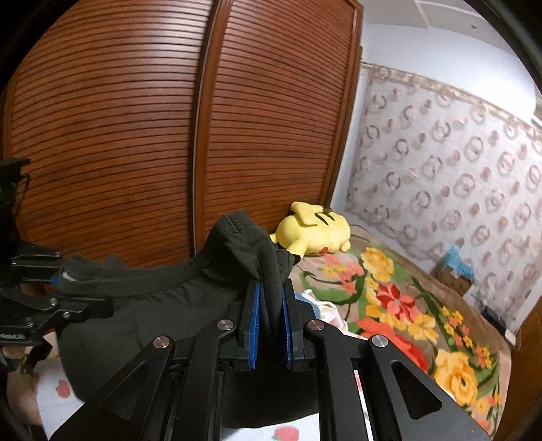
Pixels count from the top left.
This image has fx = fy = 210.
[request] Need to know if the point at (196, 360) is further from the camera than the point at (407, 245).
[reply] No
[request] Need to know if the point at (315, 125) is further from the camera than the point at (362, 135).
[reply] No
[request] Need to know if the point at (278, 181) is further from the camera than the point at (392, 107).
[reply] No
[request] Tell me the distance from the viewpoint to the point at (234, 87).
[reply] 0.532 m
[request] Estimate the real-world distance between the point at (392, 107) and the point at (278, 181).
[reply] 1.443 m
